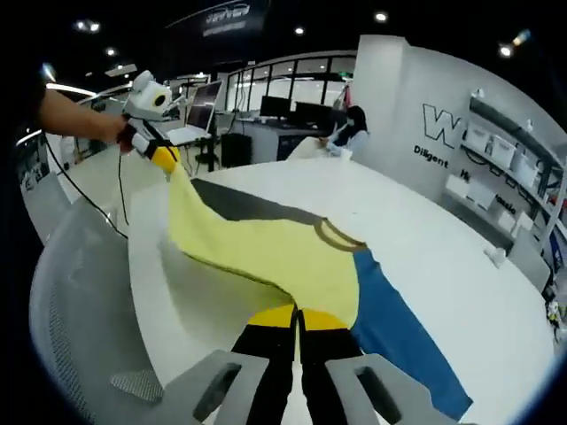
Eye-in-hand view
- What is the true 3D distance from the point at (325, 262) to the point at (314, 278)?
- Straight-line distance, the point at (325, 262) to the point at (314, 278): 1.9 in.
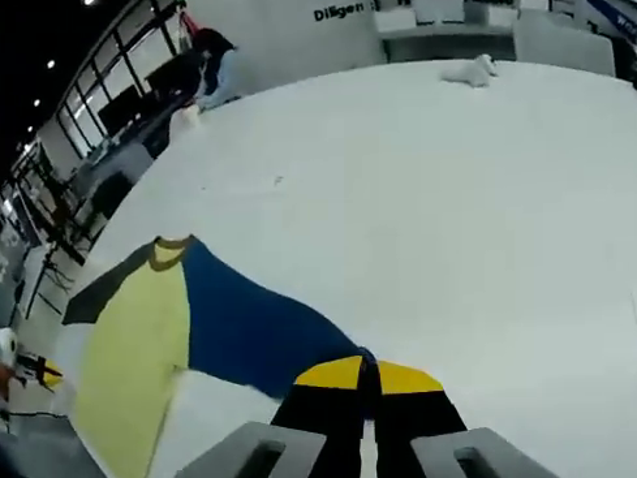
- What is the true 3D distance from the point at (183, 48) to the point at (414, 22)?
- Straight-line distance, the point at (183, 48) to the point at (414, 22): 81.7 in.
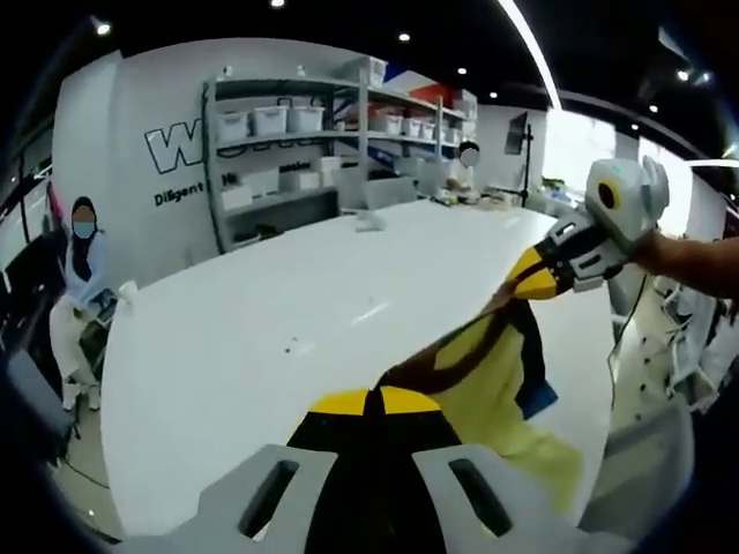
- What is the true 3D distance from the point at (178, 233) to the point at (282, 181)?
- Straight-line distance, the point at (178, 233) to the point at (282, 181): 48.0 in.
